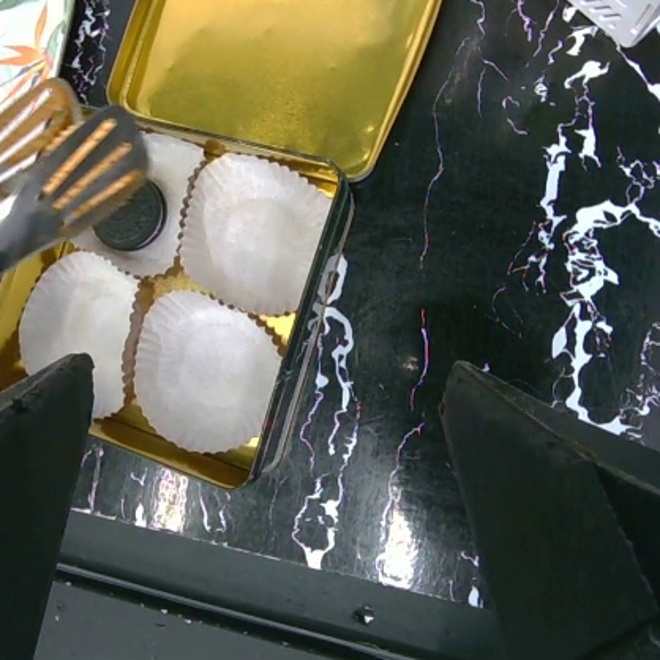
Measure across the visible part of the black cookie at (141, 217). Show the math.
Physical size ≈ 4.3 cm
Edges: (109, 247), (163, 198)
Size in the image = √((163 − 109)² + (247 − 198)²) = 73 px
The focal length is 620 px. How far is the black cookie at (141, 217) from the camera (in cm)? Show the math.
Depth = focal length × physical size ÷ size in the image = 620 × 4.3 ÷ 73 = 36.5 cm
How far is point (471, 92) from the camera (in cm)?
33.8
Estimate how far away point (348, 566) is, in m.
0.33
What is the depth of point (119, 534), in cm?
37.6
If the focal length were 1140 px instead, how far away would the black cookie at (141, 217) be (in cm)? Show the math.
Depth = focal length × physical size ÷ size in the image = 1140 × 4.3 ÷ 73 = 67.2 cm
